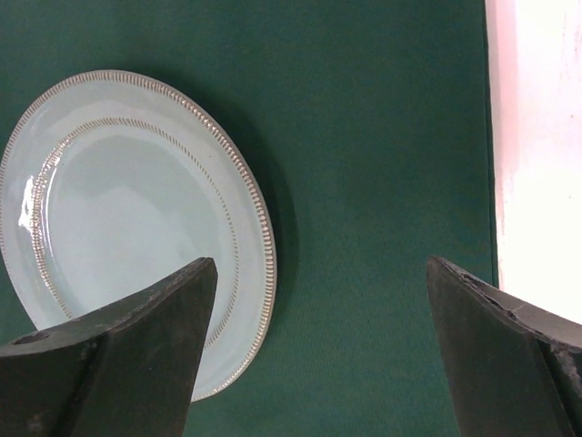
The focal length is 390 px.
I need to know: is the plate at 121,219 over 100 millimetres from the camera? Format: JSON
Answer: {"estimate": true}
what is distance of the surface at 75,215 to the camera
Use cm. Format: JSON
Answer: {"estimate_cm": 29.0}
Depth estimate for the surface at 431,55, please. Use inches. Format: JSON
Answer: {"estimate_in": 7.4}
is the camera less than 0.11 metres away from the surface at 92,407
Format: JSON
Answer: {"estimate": true}
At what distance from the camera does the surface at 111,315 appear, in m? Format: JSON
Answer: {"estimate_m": 0.093}
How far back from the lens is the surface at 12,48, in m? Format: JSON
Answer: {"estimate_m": 0.290}
